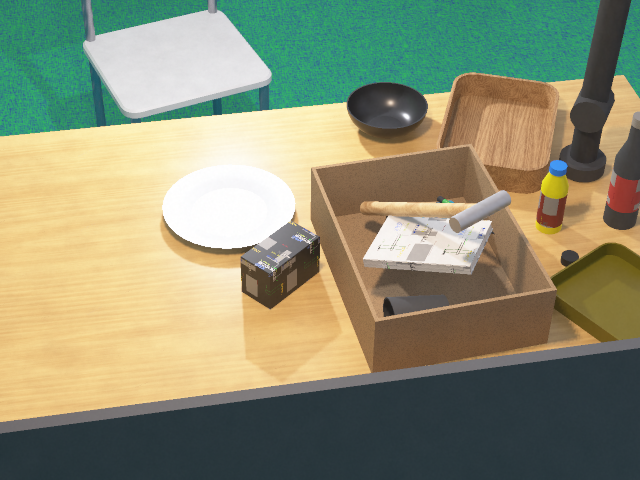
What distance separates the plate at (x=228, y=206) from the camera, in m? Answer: 2.3
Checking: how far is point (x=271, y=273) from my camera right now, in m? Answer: 2.1
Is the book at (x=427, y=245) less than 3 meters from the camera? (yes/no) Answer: yes
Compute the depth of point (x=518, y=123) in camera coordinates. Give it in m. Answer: 2.5
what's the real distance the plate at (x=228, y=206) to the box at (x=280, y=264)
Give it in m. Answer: 0.3
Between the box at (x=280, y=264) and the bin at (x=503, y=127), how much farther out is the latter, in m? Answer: 0.4
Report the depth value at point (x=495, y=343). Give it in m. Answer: 2.0
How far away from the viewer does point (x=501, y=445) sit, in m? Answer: 1.9
